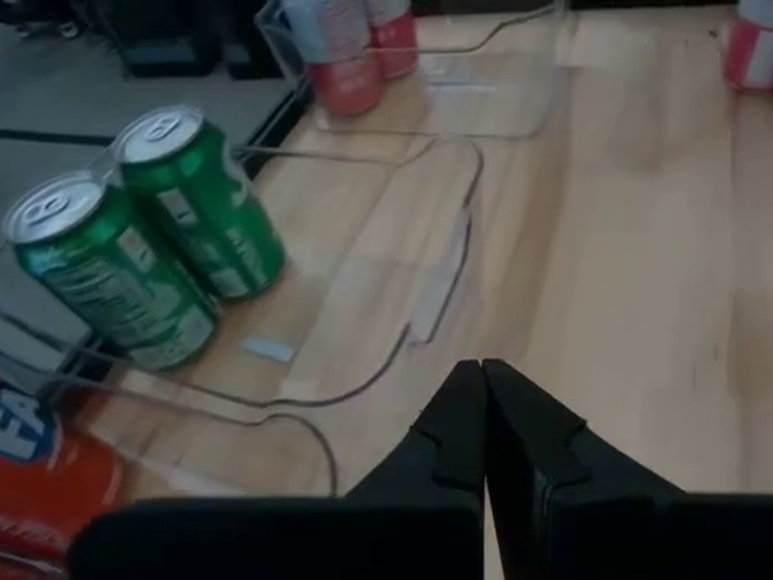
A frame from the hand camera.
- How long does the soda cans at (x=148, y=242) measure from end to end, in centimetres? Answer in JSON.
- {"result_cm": 12.5}
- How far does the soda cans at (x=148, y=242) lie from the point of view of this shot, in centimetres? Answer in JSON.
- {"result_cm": 28.7}
